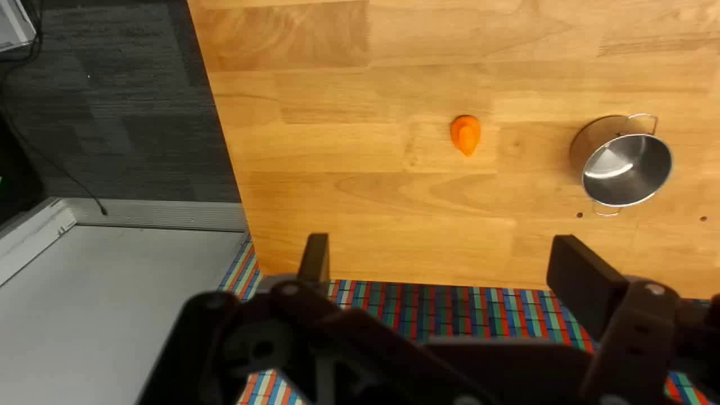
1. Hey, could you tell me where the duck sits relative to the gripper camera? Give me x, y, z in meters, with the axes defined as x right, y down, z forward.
0.131, -0.087, 0.523
